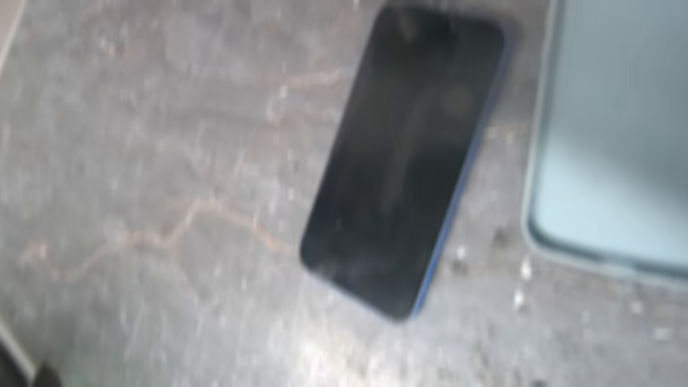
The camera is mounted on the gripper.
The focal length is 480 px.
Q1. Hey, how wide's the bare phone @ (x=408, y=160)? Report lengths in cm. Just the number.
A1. 7.1

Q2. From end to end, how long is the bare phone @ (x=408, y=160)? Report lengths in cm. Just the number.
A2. 15.0

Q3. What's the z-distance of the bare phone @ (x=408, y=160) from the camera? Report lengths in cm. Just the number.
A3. 24.7

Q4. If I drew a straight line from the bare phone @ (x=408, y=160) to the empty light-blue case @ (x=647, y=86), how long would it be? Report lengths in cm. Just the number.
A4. 10.6

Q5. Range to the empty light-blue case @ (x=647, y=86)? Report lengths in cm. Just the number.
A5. 20.7

